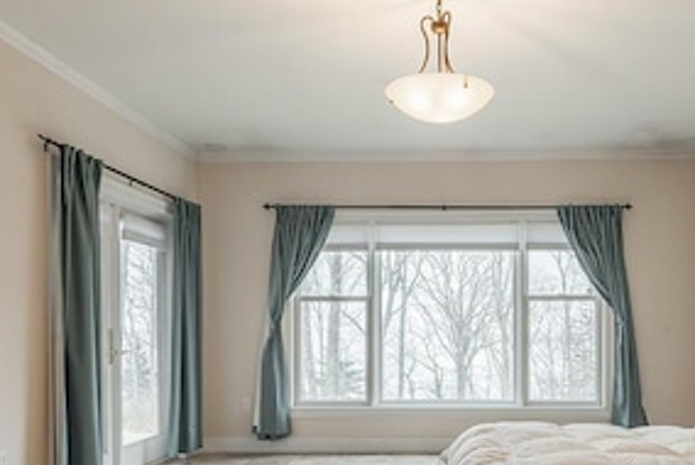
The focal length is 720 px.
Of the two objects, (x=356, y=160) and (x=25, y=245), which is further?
(x=356, y=160)

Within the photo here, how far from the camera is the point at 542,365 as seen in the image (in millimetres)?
6218

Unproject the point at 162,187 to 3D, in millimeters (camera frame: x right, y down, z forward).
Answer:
(-1427, -316, 6085)

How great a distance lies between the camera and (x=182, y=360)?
6148 millimetres

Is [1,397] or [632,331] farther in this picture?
[632,331]

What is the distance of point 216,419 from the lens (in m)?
6.50

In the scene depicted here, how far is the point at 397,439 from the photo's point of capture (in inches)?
246

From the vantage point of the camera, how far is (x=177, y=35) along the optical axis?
4211mm

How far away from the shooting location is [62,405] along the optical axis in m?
4.33

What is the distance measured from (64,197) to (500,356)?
147 inches

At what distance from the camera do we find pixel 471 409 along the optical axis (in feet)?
20.4

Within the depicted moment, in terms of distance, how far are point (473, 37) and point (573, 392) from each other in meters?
3.54

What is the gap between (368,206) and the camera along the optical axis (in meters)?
6.51

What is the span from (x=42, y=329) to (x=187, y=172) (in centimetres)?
251

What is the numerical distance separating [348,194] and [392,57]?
2.36 m

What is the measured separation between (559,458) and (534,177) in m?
4.17

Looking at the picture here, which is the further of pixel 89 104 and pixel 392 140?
pixel 392 140

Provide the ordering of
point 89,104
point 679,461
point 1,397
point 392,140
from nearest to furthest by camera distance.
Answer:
point 679,461
point 1,397
point 89,104
point 392,140

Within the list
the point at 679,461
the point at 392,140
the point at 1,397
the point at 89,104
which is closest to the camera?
the point at 679,461

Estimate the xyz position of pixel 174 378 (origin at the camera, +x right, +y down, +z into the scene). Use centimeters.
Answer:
(-141, 124, 610)

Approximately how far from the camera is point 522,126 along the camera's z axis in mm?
5566

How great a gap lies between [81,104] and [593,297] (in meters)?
4.28

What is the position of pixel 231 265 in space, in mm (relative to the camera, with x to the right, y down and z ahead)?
(-1001, 331, 6639)
